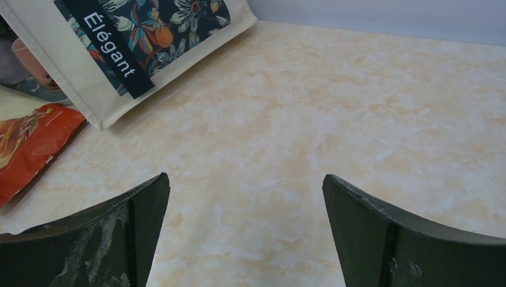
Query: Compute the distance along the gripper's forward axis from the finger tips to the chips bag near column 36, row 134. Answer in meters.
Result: 0.200 m.
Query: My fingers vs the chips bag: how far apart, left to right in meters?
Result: Left: 0.347 m.
